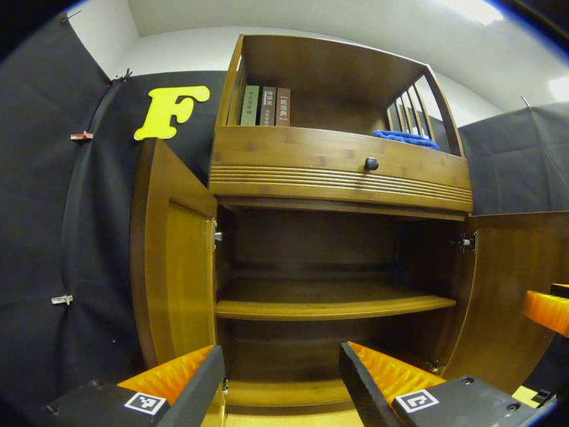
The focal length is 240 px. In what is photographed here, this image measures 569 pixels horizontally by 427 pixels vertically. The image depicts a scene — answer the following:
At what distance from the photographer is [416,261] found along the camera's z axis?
613mm

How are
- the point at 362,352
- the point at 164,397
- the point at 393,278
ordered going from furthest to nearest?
the point at 393,278
the point at 362,352
the point at 164,397

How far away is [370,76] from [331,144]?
505 mm

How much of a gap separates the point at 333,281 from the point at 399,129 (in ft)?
2.257

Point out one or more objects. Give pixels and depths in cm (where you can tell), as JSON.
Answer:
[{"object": "small dark knob", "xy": [371, 163], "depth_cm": 38.8}, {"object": "drawer", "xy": [339, 169], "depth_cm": 40.6}, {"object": "blue cloth", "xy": [408, 139]}]

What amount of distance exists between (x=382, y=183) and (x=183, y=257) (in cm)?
36.1

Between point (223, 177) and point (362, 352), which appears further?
point (223, 177)

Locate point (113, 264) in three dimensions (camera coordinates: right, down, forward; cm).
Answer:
(-65.6, 20.4, 71.6)

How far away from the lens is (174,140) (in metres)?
0.811

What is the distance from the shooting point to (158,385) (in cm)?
7.0

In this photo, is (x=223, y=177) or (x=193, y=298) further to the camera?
(x=223, y=177)

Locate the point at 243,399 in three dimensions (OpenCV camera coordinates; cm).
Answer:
(-10.0, 52.2, 41.0)

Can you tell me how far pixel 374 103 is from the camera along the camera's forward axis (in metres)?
0.819

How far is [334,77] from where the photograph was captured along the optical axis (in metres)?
0.685

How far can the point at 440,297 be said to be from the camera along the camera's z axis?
449 millimetres

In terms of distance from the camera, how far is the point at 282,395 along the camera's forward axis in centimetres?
43.4

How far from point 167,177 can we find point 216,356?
0.446ft

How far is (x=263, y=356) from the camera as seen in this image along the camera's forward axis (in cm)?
65.3
